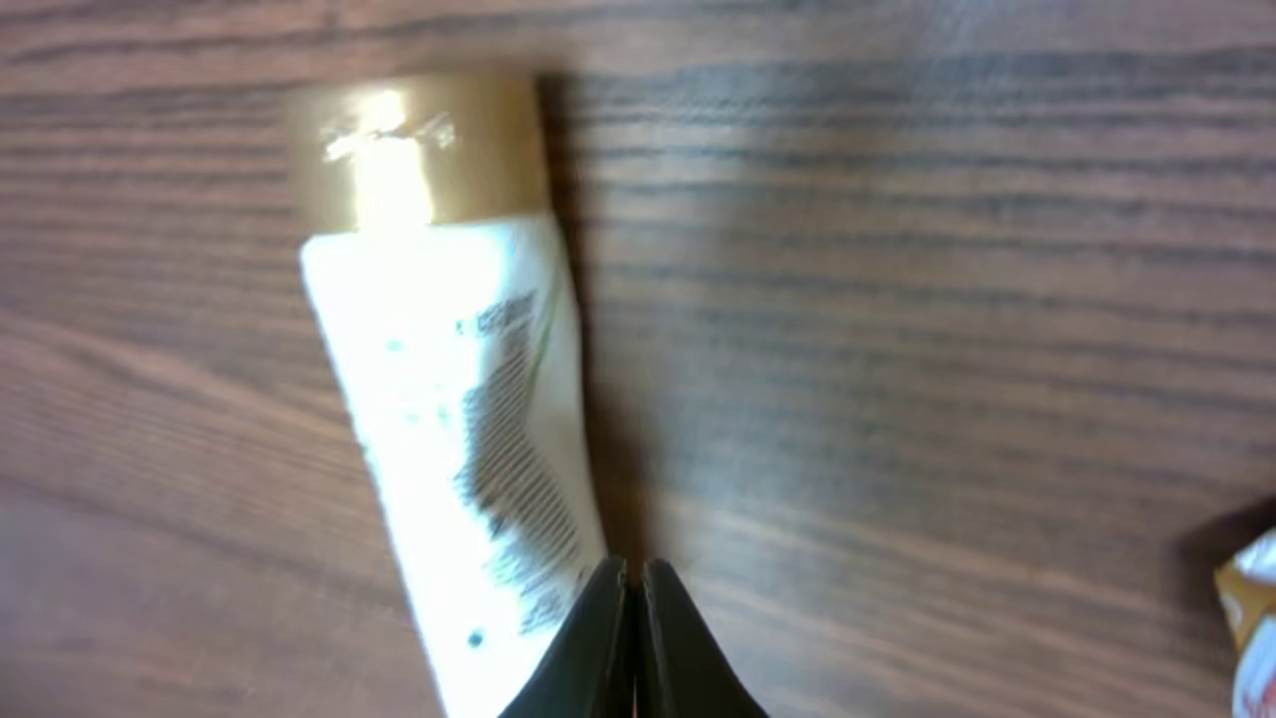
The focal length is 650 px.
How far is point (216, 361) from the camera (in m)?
0.196
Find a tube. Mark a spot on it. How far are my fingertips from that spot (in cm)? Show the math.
Where the fingertips would meet: pixel (630, 593), depth ≈ 9.5 cm
Tube: pixel (435, 278), depth ≈ 12.3 cm
Forward = object depth − fingertip depth = 12.3 − 9.5 = 2.8 cm
Right of the fingertips ≈ -3.7 cm
Down from the fingertips ≈ -5.0 cm
Straight-line distance = √(forward² + right² + down²) = √(2.8² + (-3.7)² + (-5.0)²) = 6.8 cm
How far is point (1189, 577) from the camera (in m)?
0.147
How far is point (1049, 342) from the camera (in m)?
0.134
